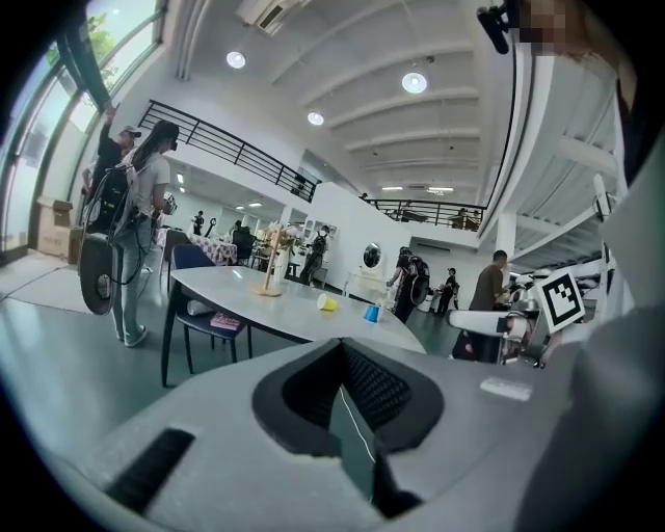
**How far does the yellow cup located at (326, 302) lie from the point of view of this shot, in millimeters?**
Roughly 710 mm.

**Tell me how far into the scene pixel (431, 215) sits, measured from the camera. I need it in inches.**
The depth is 199 in.

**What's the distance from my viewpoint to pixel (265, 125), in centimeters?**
It's roughly 384 cm from the lens.

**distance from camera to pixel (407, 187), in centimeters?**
Maybe 725 cm.

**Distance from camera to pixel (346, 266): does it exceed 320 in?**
no

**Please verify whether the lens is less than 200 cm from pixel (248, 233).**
no

